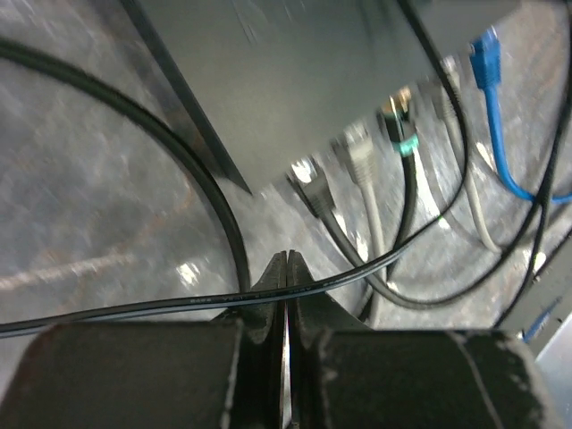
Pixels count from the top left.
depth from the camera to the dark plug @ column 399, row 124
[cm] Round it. 16 cm.
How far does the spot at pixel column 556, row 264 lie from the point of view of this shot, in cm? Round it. 34 cm.
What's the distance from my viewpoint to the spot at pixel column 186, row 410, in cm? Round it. 3 cm.
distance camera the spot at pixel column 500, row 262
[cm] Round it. 28 cm.
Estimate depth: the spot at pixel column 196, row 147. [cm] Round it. 14 cm.
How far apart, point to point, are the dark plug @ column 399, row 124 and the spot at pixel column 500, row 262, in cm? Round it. 19 cm.
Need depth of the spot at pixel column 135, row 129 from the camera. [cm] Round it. 13 cm.
